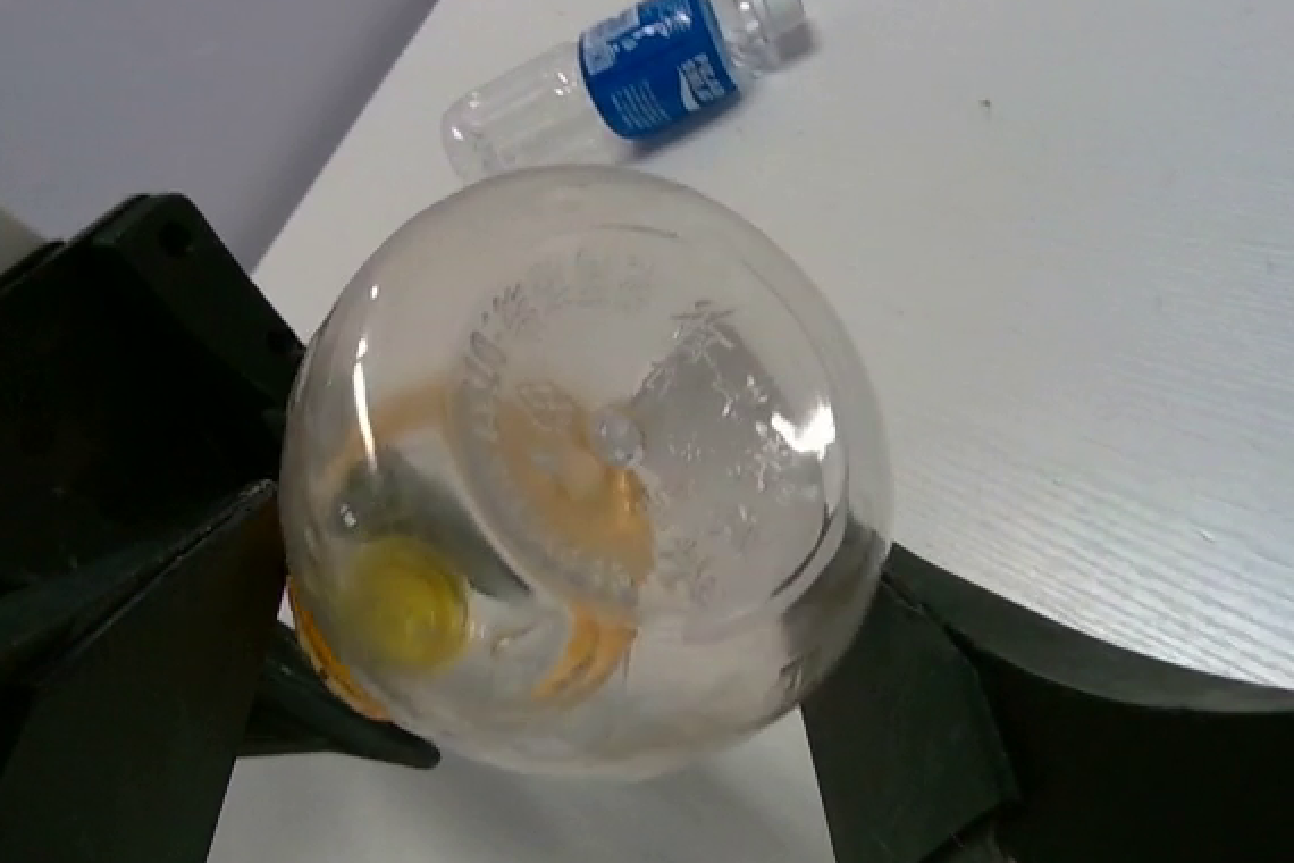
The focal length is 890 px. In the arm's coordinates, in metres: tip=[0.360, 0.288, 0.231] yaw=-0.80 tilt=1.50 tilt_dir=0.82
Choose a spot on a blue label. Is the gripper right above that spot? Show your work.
Blue label: pixel (654, 62)
Spot straight below the gripper: (901, 757)
Error right in the image ≈ -0.040 m
Error up in the image ≈ 0.335 m
Image right, in the arm's axes = (cos(yaw), sin(yaw)) = (cos(-0.80), sin(-0.80)) = (0.697, -0.717)
Image up, in the arm's axes = (-sin(yaw), cos(yaw)) = (0.717, 0.697)
Move = error right · image right + error up · image up = -0.040 · (0.697, -0.717) + 0.335 · (0.717, 0.697) = (0.212, 0.262) m
New position = tip + move = (0.360, 0.288) + (0.212, 0.262) = (0.572, 0.550) m
Length of the move = √(0.212² + 0.262²) = 0.337 m
Lined up (within 0.02 m)? 0.337 ≥ 0.02, so no
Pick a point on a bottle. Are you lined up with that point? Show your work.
Bottle: pixel (616, 87)
Spot straight below the gripper: (901, 757)
Error right in the image ≈ -0.064 m
Error up in the image ≈ 0.334 m
Image right, in the arm's axes = (cos(yaw), sin(yaw)) = (cos(-0.80), sin(-0.80)) = (0.697, -0.717)
Image up, in the arm's axes = (-sin(yaw), cos(yaw)) = (0.717, 0.697)
Move = error right · image right + error up · image up = -0.064 · (0.697, -0.717) + 0.334 · (0.717, 0.697) = (0.195, 0.279) m
New position = tip + move = (0.360, 0.288) + (0.195, 0.279) = (0.555, 0.567) m
Length of the move = √(0.195² + 0.279²) = 0.340 m
Lined up (within 0.02 m)? 0.340 ≥ 0.02, so no
